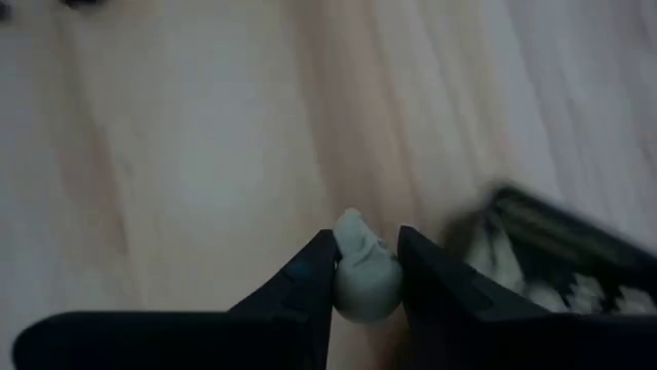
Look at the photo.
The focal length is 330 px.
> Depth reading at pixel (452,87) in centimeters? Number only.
20.6
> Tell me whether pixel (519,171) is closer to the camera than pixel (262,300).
No
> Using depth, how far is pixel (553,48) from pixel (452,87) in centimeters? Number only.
7.8
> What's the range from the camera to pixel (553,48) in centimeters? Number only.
21.7
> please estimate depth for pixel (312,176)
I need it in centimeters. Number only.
19.1
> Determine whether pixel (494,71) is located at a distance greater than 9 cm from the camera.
Yes
